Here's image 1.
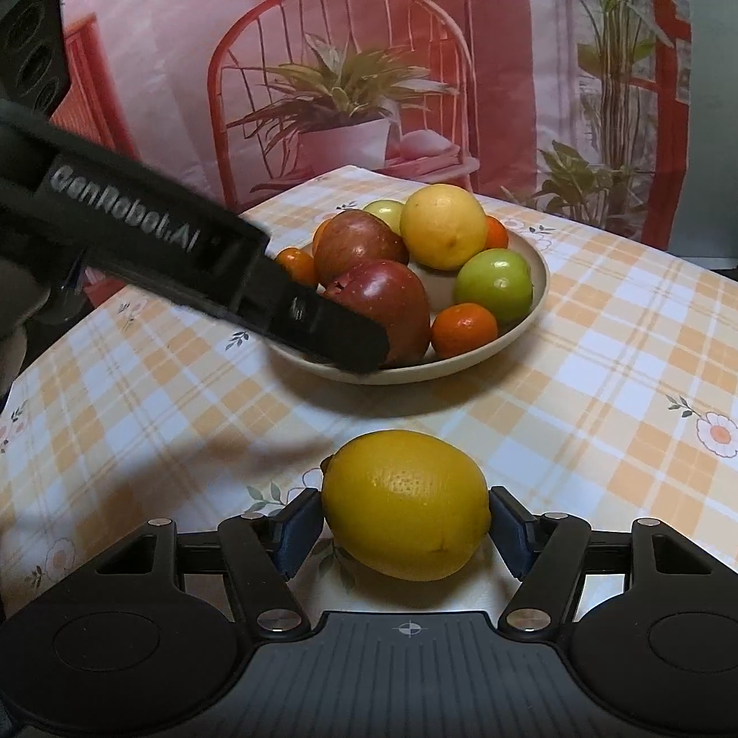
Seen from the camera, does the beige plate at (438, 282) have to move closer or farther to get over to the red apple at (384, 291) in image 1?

closer

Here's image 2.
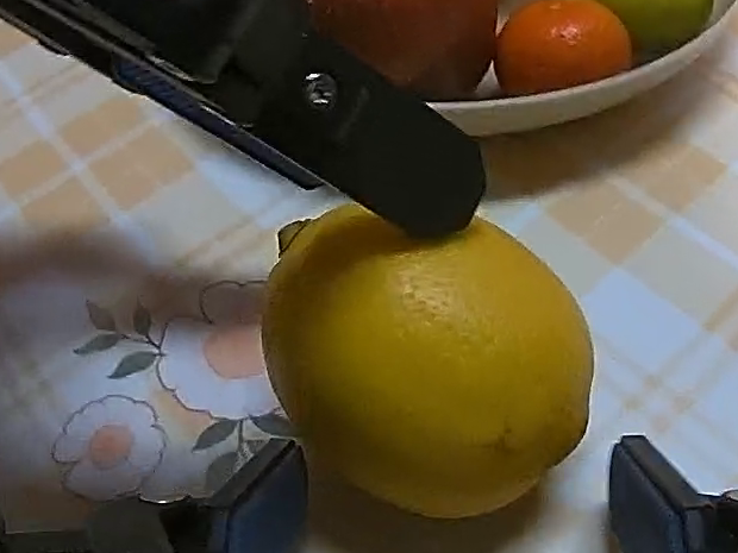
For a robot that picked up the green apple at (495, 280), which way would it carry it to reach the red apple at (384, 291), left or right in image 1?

left

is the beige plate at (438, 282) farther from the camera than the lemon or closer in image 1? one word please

farther

